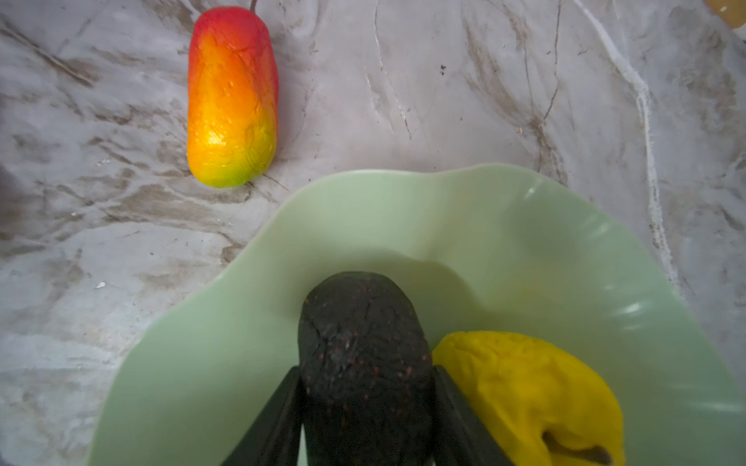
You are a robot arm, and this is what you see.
1. On which side of the red-orange elongated fruit near column 234, row 86, right or left as the camera sees it, should a brace go so it doesn't tip when the gripper pushes it sideways?
Left
2. Want the red-orange elongated fruit near column 234, row 86 closer to the image centre? Push it from which side, left or right?
Left
3. Which way should the wrist camera pan, right or left, to bring the mint fruit bowl near column 501, row 254 to the middle of the image?
Right
